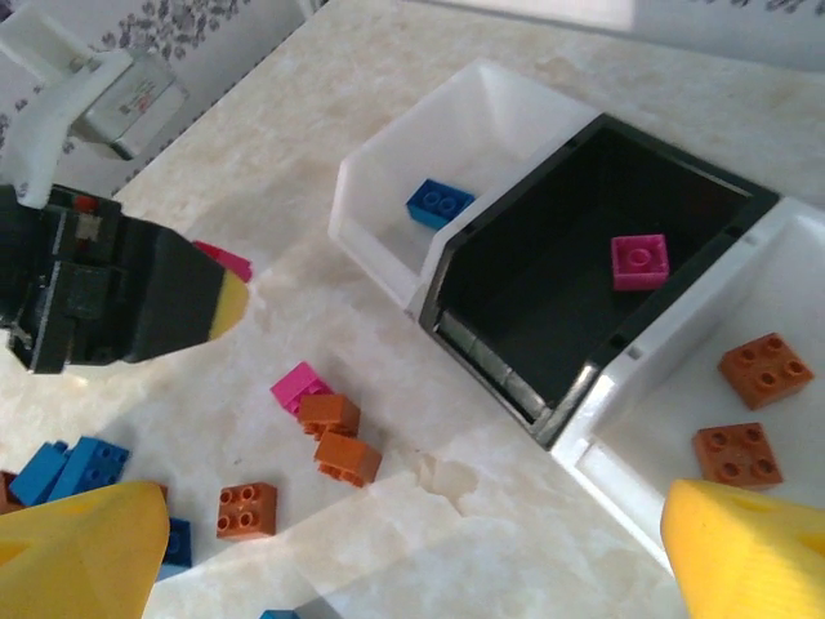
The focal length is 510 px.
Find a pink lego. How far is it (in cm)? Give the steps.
Position in the image: (640, 257)
Edges: (612, 264), (668, 261)
Apparent span = √((668 − 612)² + (264 − 261)²) = 56 px
Actual span ≈ 3.4 cm
Distance from the camera = focal length × actual span ÷ apparent span = 510 × 3.4 ÷ 56 = 31.0 cm
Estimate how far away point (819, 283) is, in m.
0.273
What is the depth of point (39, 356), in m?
0.177
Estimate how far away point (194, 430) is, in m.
0.390
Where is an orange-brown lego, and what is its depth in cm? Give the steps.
Position in the image: (763, 368)
Edges: (737, 391), (791, 349)
Apparent span = √((791 − 737)² + (391 − 349)²) = 68 px
Actual span ≈ 3.7 cm
Distance from the camera = focal length × actual span ÷ apparent span = 510 × 3.7 ÷ 68 = 27.8 cm
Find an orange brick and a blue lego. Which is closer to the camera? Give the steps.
Orange brick: pixel (248, 508), depth ≈ 32.6 cm
Blue lego: pixel (436, 203), depth ≈ 40.3 cm
Compare the depths: 32.6 < 40.3
Answer: orange brick
